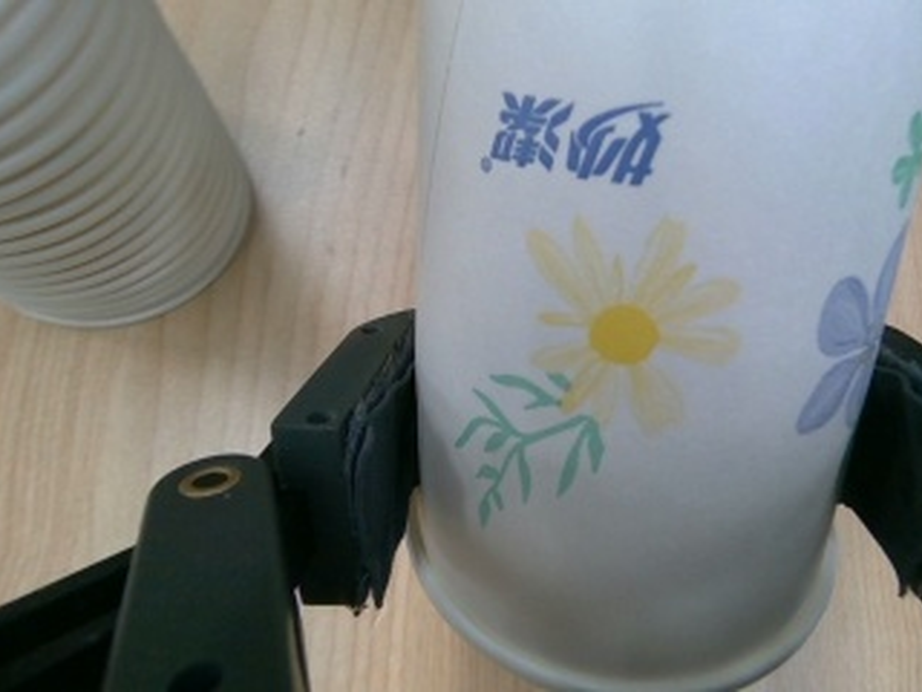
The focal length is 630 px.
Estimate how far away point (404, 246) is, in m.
0.18
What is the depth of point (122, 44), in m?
0.11
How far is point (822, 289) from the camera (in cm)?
6.4
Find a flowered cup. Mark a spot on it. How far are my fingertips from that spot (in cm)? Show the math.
Where the fingertips would meet: at (609, 387), depth ~ 11.4 cm
Flowered cup: at (675, 145), depth ~ 5.7 cm
Ahead = object depth - fingertip depth = 5.7 - 11.4 = -5.7 cm
Right of the fingertips ~ 0.1 cm
Down from the fingertips ~ -2.6 cm
Straight-line distance = sqrt(ahead**2 + right**2 + down**2) = sqrt((-5.7)**2 + 0.1**2 + (-2.6)**2) = 6.3 cm
